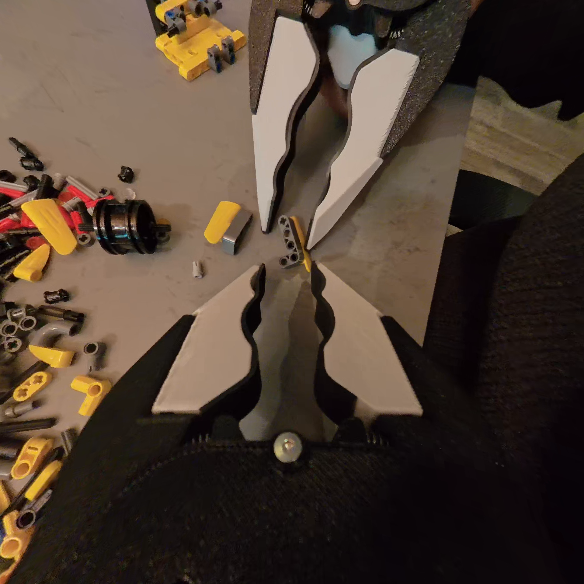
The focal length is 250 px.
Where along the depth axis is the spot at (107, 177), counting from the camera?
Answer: That's 0.163 metres.
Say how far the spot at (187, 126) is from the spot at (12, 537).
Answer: Estimated: 0.244 metres.
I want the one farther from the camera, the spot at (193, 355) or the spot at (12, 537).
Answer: That's the spot at (12, 537).
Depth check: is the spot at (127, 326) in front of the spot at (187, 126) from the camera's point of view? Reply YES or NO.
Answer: YES
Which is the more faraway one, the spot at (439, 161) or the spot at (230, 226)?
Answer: That would be the spot at (439, 161).
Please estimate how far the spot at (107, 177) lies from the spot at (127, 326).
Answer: Around 0.102 metres.
